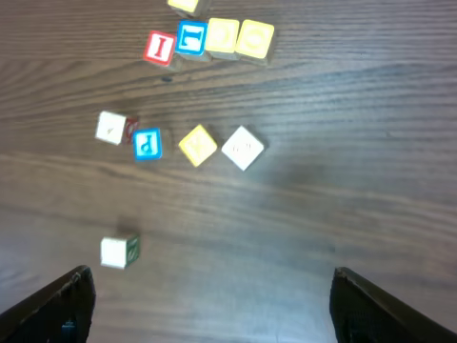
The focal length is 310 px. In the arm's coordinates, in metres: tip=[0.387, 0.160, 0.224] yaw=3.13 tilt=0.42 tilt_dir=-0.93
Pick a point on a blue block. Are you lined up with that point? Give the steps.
Blue block: pixel (147, 137)
Going straight down, the gripper lands at: (270, 184)
Error right in the image ≈ -0.124 m
Error up in the image ≈ 0.046 m
Image right, in the arm's axes = (cos(yaw), sin(yaw)) = (cos(3.13), sin(3.13)) = (-1.000, 0.012)
Image up, in the arm's axes = (-sin(yaw), cos(yaw)) = (-0.012, -1.000)
Move = error right * image right + error up * image up = -0.124 * (-1.000, 0.012) + 0.046 * (-0.012, -1.000) = (0.123, -0.047) m
Target = tip + move = (0.387, 0.160) + (0.123, -0.047) = (0.510, 0.113) m
Distance to move = sqrt(0.123^2 + (-0.047)^2) = 0.132 m
Lined up (within 0.02 m)? 0.132 >= 0.02, so no
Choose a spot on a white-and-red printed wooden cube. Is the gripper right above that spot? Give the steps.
White-and-red printed wooden cube: pixel (159, 52)
Going straight down, the gripper lands at: (270, 184)
Error right in the image ≈ -0.110 m
Error up in the image ≈ 0.130 m
Image right, in the arm's axes = (cos(yaw), sin(yaw)) = (cos(3.13), sin(3.13)) = (-1.000, 0.012)
Image up, in the arm's axes = (-sin(yaw), cos(yaw)) = (-0.012, -1.000)
Move = error right * image right + error up * image up = -0.110 * (-1.000, 0.012) + 0.130 * (-0.012, -1.000) = (0.108, -0.131) m
Target = tip + move = (0.387, 0.160) + (0.108, -0.131) = (0.495, 0.029) m
Distance to move = sqrt(0.108^2 + (-0.131)^2) = 0.170 m
Lined up (within 0.02 m)? 0.170 >= 0.02, so no
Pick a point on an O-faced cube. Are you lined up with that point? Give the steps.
O-faced cube: pixel (192, 29)
Going straight down, the gripper lands at: (270, 184)
Error right in the image ≈ -0.074 m
Error up in the image ≈ 0.149 m
Image right, in the arm's axes = (cos(yaw), sin(yaw)) = (cos(3.13), sin(3.13)) = (-1.000, 0.012)
Image up, in the arm's axes = (-sin(yaw), cos(yaw)) = (-0.012, -1.000)
Move = error right * image right + error up * image up = -0.074 * (-1.000, 0.012) + 0.149 * (-0.012, -1.000) = (0.072, -0.150) m
Target = tip + move = (0.387, 0.160) + (0.072, -0.150) = (0.459, 0.010) m
Distance to move = sqrt(0.072^2 + (-0.150)^2) = 0.166 m
Lined up (within 0.02 m)? 0.166 >= 0.02, so no
